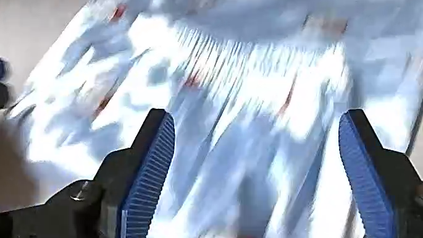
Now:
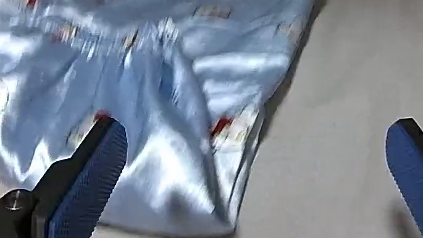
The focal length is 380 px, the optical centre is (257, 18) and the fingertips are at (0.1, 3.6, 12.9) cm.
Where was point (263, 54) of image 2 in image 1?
[392, 98]
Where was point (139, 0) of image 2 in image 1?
[238, 5]
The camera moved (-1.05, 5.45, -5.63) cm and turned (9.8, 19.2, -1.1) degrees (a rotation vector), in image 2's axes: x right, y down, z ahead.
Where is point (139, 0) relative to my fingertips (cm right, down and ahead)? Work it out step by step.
Same point in image 1: (238, 5)
Lens distortion: small
Without the rotation = (238, 5) rotated by (-9.8, -19.2, 1.1) degrees = (101, 71)
Shift in y = 71 − 0 = 71 px
Pixels from centre = 71 − 18 = 53 px
Depth = (focal length × move down − pixels from centre × move ahead) / shift = (380 × 5.45 − 53 × (-5.63)) / 71 = (2071 − (-298.39)) / 71 = 2369.39 / 71 = 33.4 cm
Right of the camera ≈ -10.7 cm
Down from the camera ≈ -1.7 cm
From the fingertips = (right, down, depth) − fingertips = (-10.7, -1.7, 33.4) − (0.1, 3.6, 12.9) = (-10.8, -5.3, 20.5) cm
Between the fingers? no
